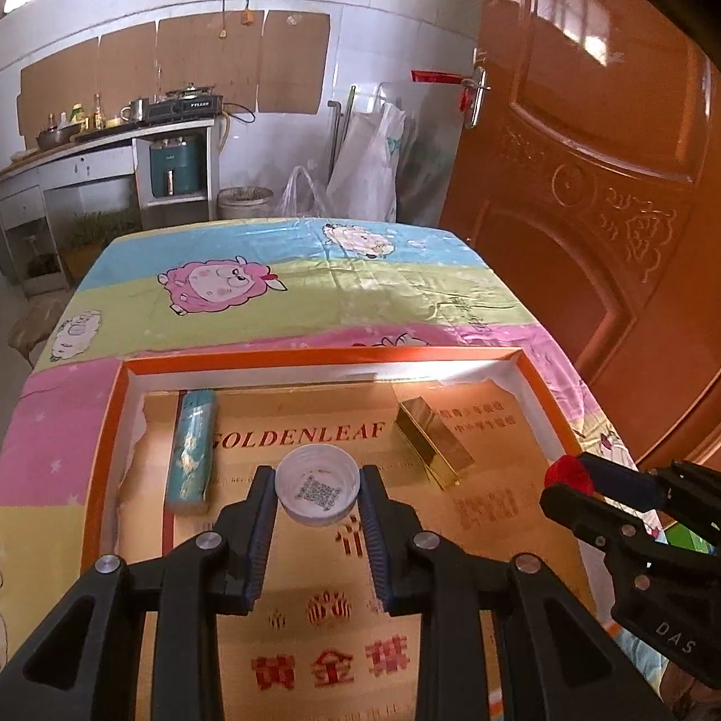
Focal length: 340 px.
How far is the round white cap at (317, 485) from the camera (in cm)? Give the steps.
Physical span ≈ 3.1 cm
Endpoints: (317, 443), (317, 526)
Apparent span = 526 − 443 = 83 px
Distance from the camera = focal length × physical span / apparent span = 340 × 3.1 / 83 = 12.7 cm
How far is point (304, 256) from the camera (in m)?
0.369
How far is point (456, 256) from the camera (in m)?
0.429
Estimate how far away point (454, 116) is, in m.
0.945
